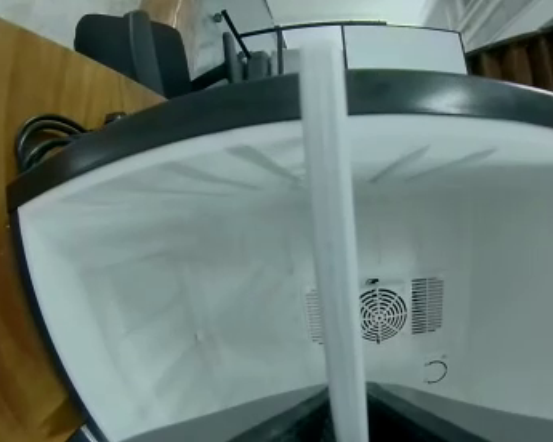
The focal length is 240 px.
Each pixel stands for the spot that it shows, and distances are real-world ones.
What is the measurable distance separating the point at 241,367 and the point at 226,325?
0.246 feet

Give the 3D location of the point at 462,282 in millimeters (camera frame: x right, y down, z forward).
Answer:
(254, 79, 261)

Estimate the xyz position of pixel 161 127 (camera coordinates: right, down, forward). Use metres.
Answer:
(-0.058, -0.047, 0.122)

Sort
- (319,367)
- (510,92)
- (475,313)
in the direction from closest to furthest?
(510,92) < (475,313) < (319,367)

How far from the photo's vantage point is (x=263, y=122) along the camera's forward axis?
0.411ft

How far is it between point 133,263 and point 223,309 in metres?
0.14

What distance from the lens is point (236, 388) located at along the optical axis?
347 millimetres

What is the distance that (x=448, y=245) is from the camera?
26.7 centimetres

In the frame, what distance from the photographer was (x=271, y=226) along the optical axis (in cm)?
31.9

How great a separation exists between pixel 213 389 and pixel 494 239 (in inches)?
17.31

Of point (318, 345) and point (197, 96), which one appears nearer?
point (197, 96)

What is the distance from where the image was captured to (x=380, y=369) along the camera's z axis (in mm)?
297

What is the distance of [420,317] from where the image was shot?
0.28 m

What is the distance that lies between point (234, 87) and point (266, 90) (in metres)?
0.01

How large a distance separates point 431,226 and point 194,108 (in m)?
0.29

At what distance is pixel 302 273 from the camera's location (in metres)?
0.32

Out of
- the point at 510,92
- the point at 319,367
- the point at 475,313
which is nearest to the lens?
the point at 510,92

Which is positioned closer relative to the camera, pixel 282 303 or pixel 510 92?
pixel 510 92

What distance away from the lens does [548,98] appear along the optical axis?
0.233ft

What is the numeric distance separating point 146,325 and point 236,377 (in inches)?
6.73

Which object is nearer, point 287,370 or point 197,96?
point 197,96

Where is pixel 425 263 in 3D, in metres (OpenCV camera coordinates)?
(0.196, 0.052, 0.276)

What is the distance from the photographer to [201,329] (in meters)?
0.34
